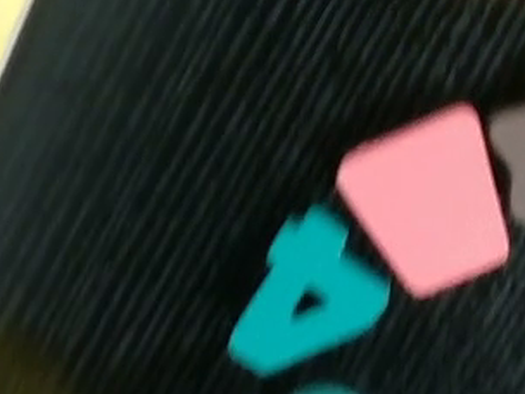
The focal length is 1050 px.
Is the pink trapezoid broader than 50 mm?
Nope
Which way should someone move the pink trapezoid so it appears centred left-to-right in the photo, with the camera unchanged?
Left
